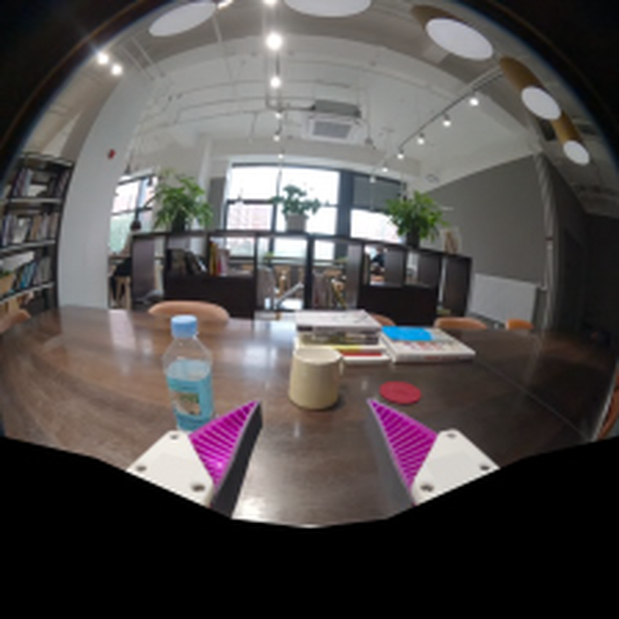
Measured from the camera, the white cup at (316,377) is 0.378 meters away.
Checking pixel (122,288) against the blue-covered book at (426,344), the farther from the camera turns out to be pixel (122,288).
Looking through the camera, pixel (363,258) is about 1.694 meters away.
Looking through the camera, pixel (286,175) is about 5.561 meters away.
